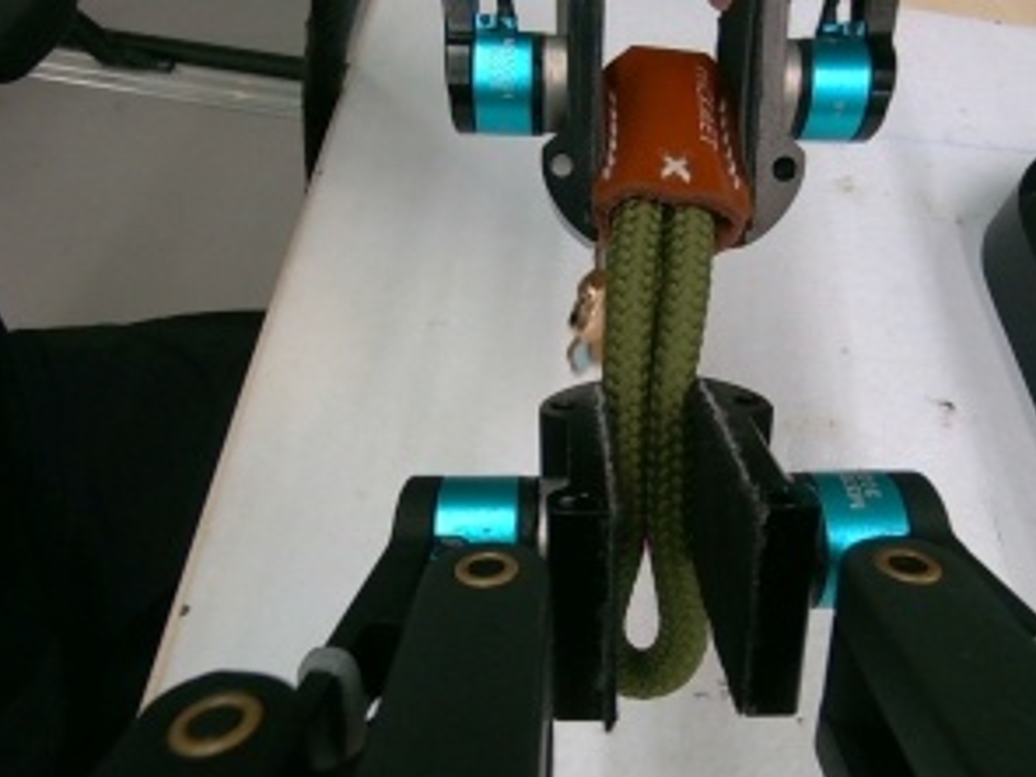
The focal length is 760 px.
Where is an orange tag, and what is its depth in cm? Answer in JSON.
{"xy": [670, 141], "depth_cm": 9.3}
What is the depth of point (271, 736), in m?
0.051
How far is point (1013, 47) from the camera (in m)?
0.456
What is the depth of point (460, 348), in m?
0.284
